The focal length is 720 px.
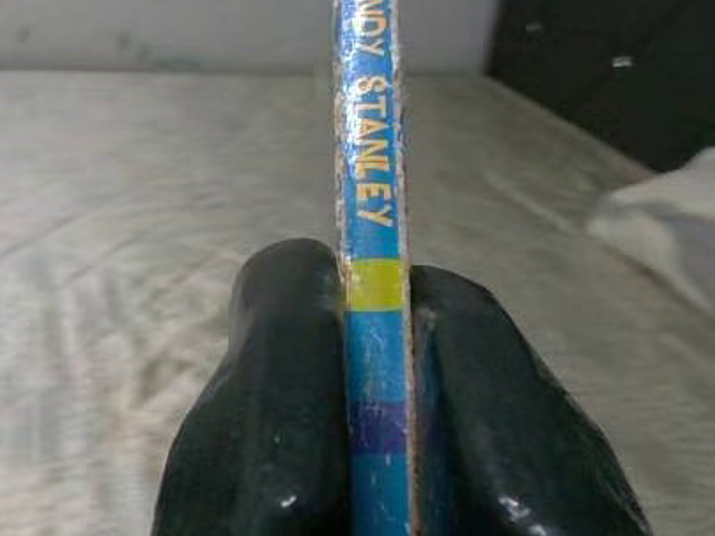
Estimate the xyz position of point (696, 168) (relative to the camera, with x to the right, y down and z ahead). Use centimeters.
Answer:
(46.8, -13.8, 101.2)

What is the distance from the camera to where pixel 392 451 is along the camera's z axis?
0.07 meters

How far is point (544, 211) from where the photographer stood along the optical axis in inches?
43.46

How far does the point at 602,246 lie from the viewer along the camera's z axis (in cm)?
102.8

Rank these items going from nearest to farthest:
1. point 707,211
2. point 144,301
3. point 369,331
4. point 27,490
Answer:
point 369,331
point 27,490
point 144,301
point 707,211

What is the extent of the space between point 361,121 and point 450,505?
0.05 metres

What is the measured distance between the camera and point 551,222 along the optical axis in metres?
1.08

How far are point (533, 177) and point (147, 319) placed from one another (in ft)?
2.39

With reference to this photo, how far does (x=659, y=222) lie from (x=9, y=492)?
2.639 ft

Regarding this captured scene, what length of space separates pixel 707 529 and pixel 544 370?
0.63 meters

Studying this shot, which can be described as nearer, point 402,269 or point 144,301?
point 402,269

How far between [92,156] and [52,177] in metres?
0.09

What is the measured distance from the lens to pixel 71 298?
2.416ft

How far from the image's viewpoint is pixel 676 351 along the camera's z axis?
2.739 feet

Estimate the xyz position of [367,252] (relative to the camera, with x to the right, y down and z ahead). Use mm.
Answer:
(1, -2, 81)

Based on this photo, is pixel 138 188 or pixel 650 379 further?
pixel 138 188

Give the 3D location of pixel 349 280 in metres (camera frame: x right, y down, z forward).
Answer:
(-0.001, 0.001, 0.080)

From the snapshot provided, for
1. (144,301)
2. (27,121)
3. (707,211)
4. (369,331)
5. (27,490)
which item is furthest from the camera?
(27,121)

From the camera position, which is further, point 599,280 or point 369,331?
point 599,280

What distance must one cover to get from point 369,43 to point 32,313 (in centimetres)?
69.8

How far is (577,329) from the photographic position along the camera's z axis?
32.98 inches

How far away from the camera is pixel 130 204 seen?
91.9 centimetres

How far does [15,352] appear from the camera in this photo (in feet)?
2.15
